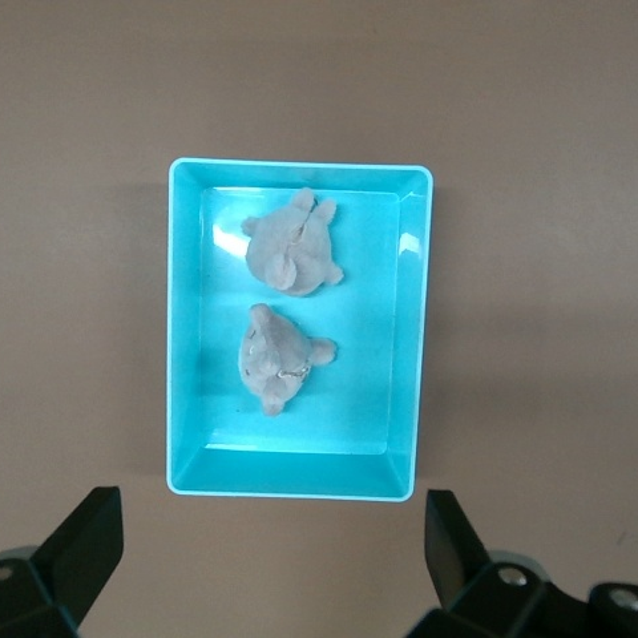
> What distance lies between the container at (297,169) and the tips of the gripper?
Roughly 37.6 cm.
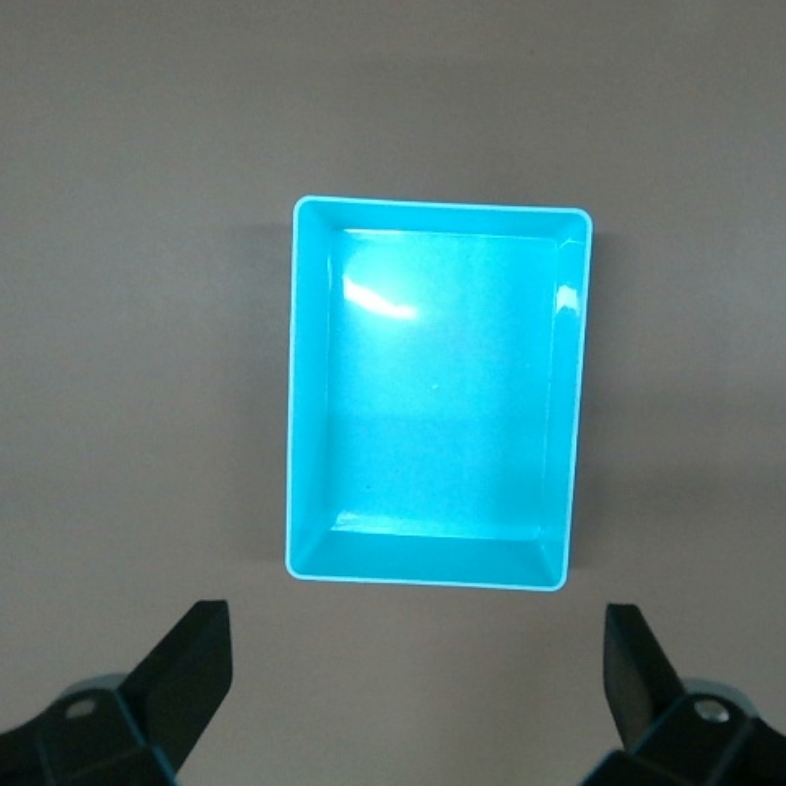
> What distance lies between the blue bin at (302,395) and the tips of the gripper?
Roughly 41.1 cm.
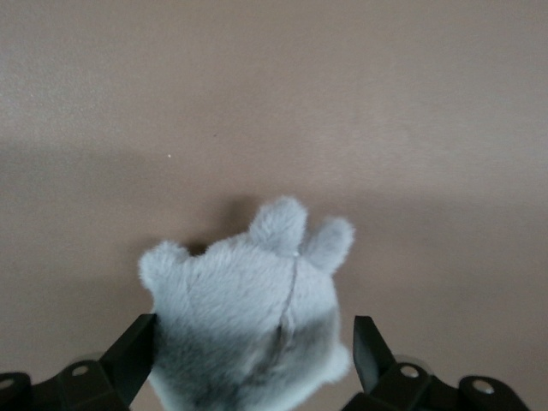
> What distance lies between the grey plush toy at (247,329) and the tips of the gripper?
Roughly 3.7 cm.
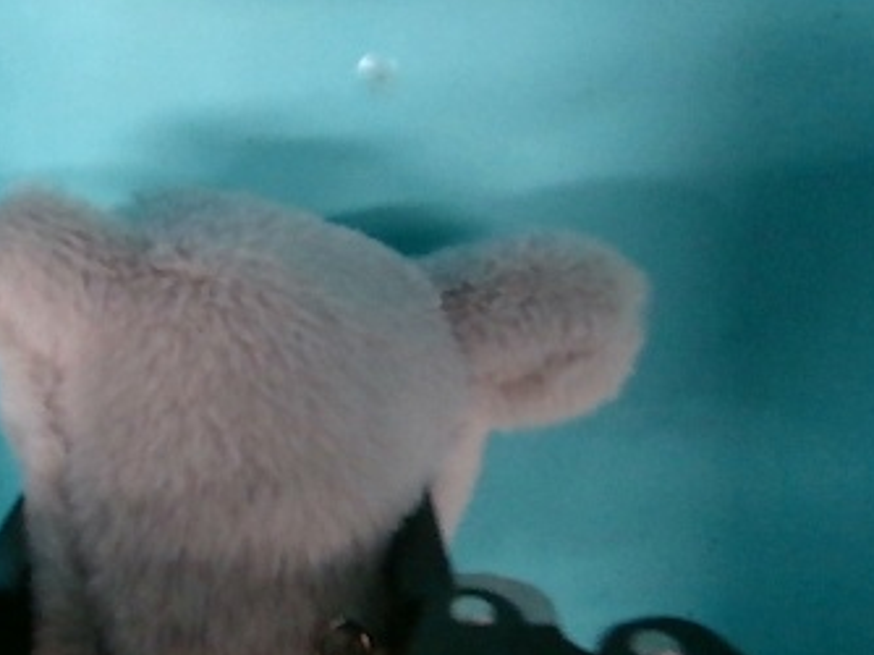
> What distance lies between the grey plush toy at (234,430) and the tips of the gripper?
Roughly 3.9 cm.
